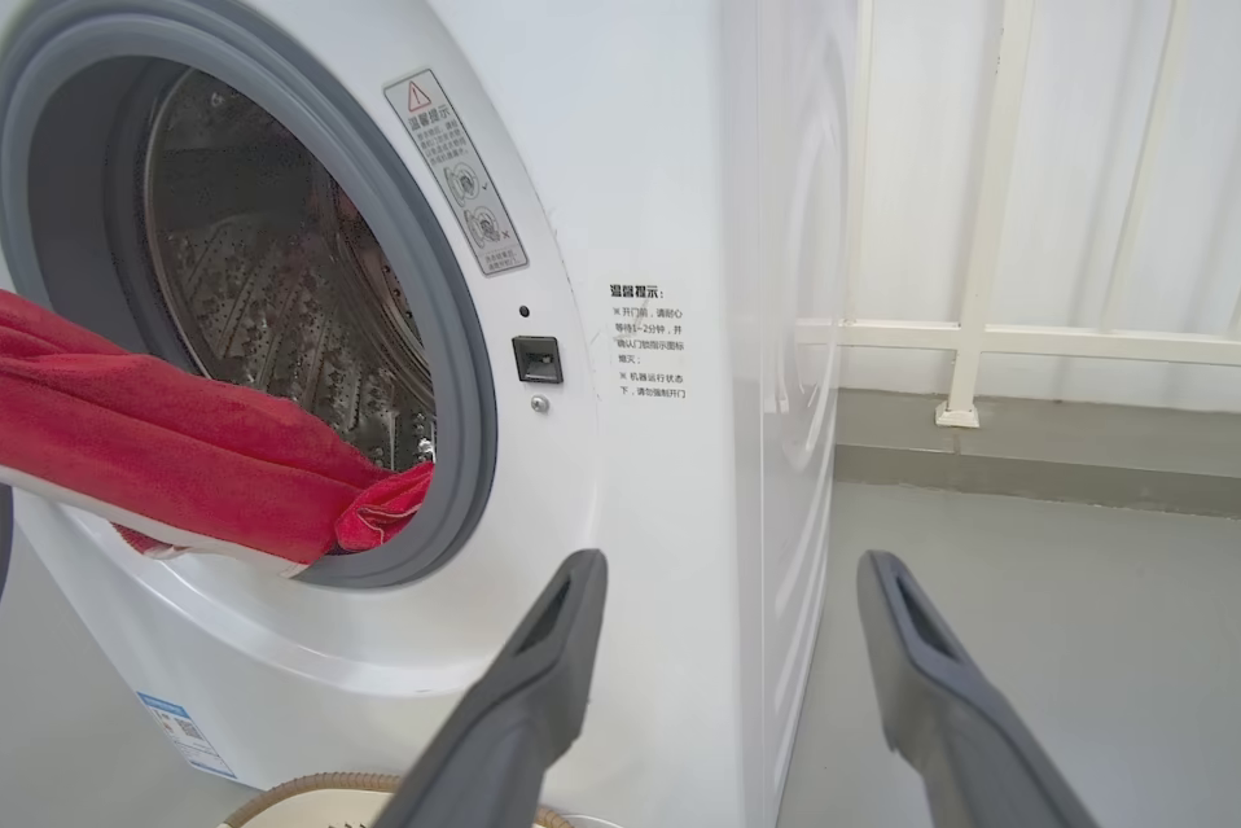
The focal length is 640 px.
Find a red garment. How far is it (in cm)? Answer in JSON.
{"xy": [65, 416], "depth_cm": 26.6}
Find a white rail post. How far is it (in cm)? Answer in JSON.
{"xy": [956, 412], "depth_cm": 100.1}
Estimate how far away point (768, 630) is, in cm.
36.8
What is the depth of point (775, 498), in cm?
34.5
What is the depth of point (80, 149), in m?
0.330
